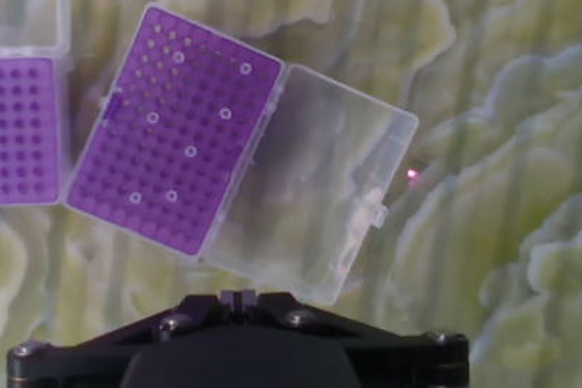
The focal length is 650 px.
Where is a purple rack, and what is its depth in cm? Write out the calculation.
Position in the image: (193, 85)
Edge pixels: (131, 232), (217, 33)
Size in pixels = sqrt((217 - 131)^2 + (232 - 33)^2) = 217 px
Actual size: about 12.0 cm
Distance from the camera = focal length * actual size / size in pixels = 650 * 12.0 / 217 = 35.9 cm
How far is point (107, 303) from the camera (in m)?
0.412
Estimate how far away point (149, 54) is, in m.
0.353
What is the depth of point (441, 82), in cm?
40.1
